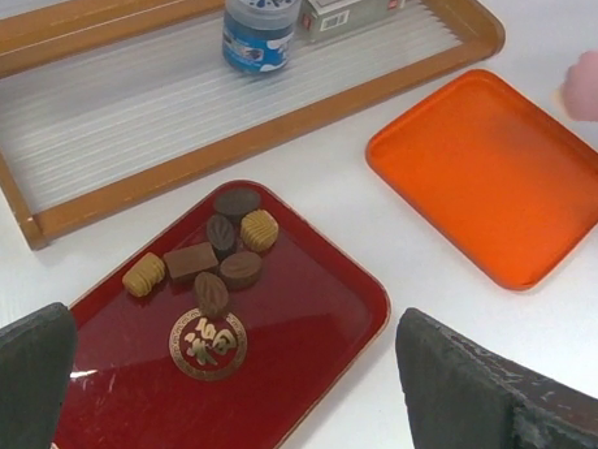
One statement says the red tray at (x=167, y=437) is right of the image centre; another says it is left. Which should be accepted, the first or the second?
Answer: the second
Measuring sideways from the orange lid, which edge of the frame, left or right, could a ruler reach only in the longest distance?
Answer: left
